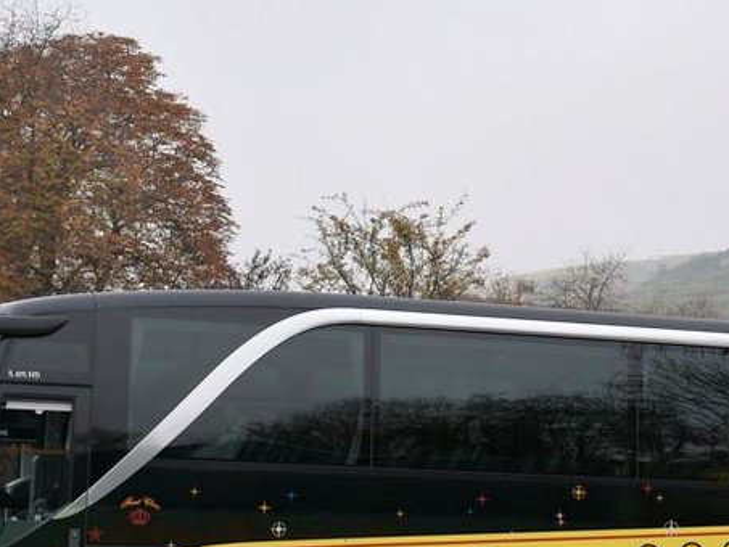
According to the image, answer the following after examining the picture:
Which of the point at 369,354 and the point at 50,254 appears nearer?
the point at 369,354

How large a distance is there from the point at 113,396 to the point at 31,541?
118 centimetres

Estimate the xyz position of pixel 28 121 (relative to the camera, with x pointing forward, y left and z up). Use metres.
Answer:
(44.40, 7.73, 3.50)

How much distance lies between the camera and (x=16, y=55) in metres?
46.3

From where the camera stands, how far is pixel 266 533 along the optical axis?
14045mm

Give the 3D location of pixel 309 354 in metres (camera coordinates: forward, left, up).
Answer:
(14.21, 0.40, -0.60)

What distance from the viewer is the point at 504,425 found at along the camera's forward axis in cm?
1453

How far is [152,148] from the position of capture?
1874 inches

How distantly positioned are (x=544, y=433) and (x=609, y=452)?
56cm

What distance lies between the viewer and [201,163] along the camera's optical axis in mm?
48421

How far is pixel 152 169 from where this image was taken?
153ft

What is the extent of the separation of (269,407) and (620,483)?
2841 millimetres

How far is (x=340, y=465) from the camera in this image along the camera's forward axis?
558 inches

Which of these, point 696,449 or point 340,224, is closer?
point 696,449

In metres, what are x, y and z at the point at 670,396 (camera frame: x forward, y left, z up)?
(15.03, -2.43, -0.98)

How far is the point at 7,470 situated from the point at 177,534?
1.30 meters

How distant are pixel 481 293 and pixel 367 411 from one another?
119 feet

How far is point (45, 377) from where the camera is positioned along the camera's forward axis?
14.0 meters

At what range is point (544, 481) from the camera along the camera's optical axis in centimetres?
1458

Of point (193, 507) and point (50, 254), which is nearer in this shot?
point (193, 507)

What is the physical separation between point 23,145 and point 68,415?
31.1m
